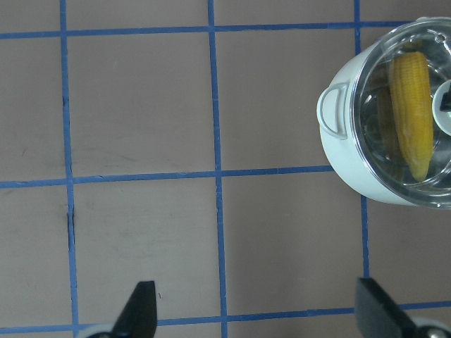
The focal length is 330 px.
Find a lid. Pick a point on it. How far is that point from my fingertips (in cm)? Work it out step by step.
Where the fingertips would meet: at (252, 287), depth ~ 16.0 cm
Lid: at (402, 93), depth ~ 46.0 cm
Ahead = object depth - fingertip depth = 46.0 - 16.0 = 30.0 cm
Right of the fingertips ~ 23.4 cm
Down from the fingertips ~ -16.5 cm
Total distance = sqrt(ahead**2 + right**2 + down**2) = sqrt(30.0**2 + 23.4**2 + (-16.5)**2) = 41.5 cm
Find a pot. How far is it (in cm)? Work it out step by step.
Position in the image: (365, 160)
Opposite edges: (384, 36), (384, 201)
Size in the image = 201 - 36 = 165 px
Real size ~ 22.3 cm
Distance from the camera = focal length * real size / size in the image = 330 * 22.3 / 165 = 44.6 cm
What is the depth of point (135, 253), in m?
0.530
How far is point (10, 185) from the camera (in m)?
0.524
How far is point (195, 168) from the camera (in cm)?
53.3
